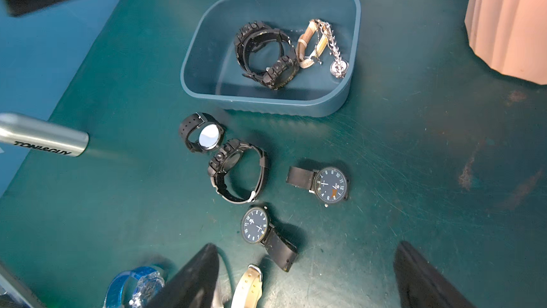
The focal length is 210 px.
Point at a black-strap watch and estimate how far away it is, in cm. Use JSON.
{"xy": [225, 159], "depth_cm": 26.7}
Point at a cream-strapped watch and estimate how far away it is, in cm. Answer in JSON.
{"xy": [249, 290], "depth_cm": 22.5}
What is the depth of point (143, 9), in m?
0.52
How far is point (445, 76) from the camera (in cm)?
27.1
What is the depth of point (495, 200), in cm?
21.8
